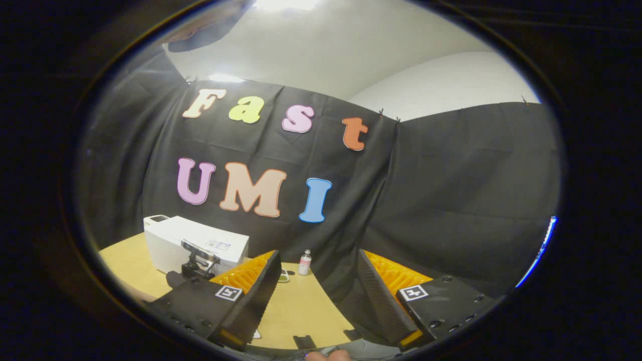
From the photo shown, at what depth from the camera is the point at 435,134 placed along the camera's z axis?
0.834 meters

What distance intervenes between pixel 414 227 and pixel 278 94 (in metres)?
1.318

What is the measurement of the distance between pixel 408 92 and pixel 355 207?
4.911 feet

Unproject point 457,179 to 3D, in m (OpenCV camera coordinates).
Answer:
(0.715, -0.025, 0.626)

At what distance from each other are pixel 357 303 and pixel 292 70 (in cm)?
323.9

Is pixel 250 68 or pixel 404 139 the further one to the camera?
pixel 250 68

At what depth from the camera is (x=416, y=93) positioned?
1.193m

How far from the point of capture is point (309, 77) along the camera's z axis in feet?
6.712

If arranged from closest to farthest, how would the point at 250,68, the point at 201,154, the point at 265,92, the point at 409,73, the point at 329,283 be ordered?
1. the point at 201,154
2. the point at 265,92
3. the point at 329,283
4. the point at 409,73
5. the point at 250,68

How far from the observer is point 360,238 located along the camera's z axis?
3.619 ft

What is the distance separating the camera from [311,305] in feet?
1.726

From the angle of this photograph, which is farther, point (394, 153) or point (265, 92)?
point (394, 153)

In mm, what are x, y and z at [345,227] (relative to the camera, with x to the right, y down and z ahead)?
(172, 363, 1117)

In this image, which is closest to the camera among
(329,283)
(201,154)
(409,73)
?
(201,154)

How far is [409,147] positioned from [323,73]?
6.372ft

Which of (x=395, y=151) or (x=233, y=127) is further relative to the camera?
(x=395, y=151)

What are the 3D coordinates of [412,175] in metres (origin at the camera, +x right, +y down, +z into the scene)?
(0.579, -0.060, 0.920)

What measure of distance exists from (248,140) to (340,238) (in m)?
0.985

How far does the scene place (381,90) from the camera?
1.737 meters

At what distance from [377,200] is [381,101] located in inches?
57.15

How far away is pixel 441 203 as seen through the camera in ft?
2.218

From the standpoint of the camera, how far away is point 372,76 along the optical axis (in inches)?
72.05

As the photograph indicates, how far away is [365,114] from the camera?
1.149 metres
